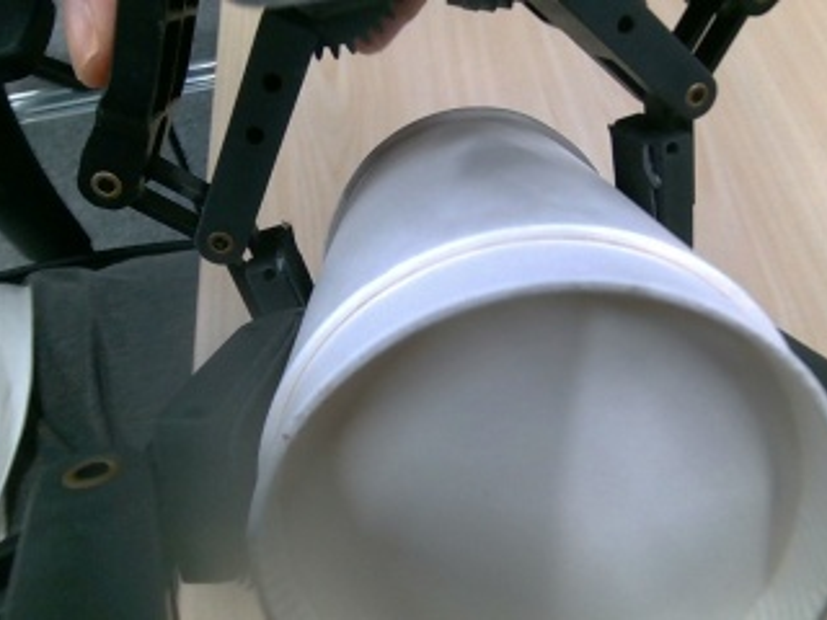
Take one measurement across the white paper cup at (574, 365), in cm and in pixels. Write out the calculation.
True size ≈ 5.6 cm
Opposite edges: (290, 365), (799, 365)
Size in the image = 799 − 290 = 509 px
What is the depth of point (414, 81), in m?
0.327
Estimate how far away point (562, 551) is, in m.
0.074
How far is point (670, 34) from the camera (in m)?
0.112
